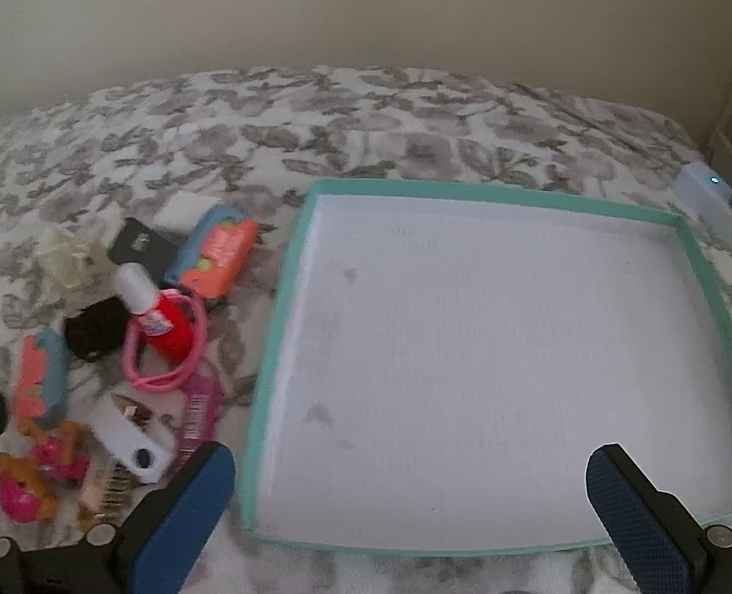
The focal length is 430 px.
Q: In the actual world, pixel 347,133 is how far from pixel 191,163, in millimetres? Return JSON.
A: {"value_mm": 153}
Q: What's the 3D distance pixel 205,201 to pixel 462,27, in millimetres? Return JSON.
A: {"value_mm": 406}
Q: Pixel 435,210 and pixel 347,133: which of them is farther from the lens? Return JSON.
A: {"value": "pixel 347,133"}
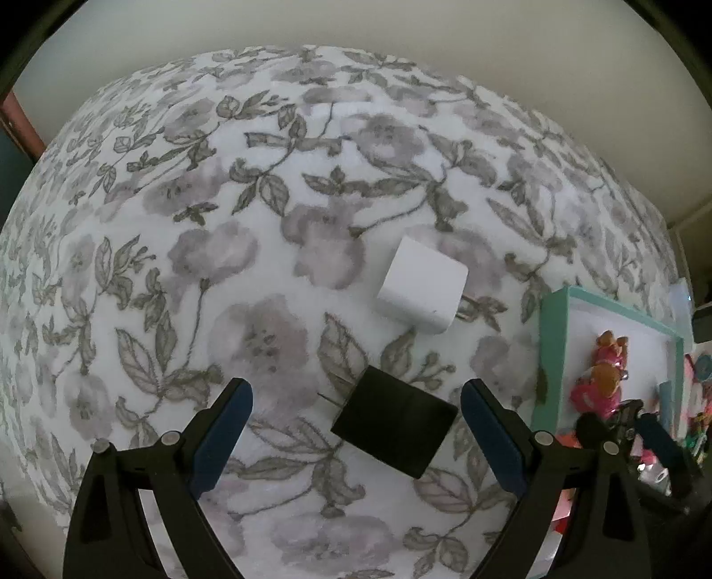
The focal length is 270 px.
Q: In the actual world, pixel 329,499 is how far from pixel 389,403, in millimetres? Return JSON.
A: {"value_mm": 74}
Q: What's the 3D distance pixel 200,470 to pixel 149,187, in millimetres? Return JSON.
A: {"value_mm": 234}
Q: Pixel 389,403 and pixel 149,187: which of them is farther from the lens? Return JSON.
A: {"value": "pixel 149,187"}
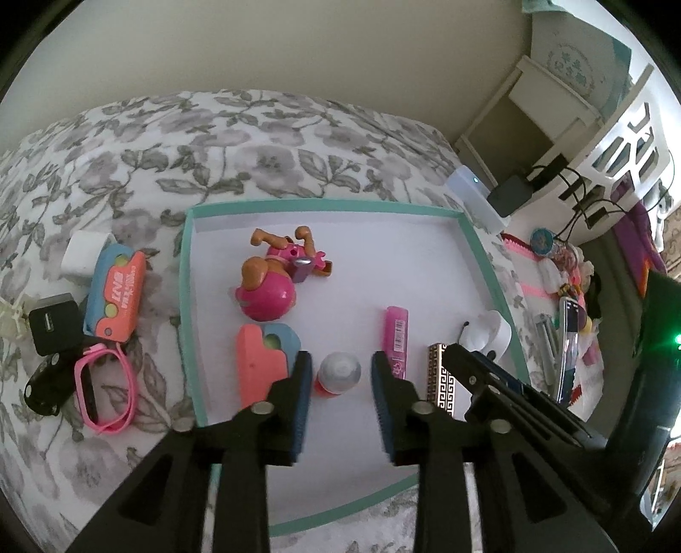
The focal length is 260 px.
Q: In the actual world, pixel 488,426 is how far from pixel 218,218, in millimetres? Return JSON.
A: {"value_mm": 217}
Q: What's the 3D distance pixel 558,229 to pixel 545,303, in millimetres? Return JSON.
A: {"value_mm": 180}
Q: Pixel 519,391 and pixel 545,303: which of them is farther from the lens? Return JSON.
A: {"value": "pixel 545,303"}
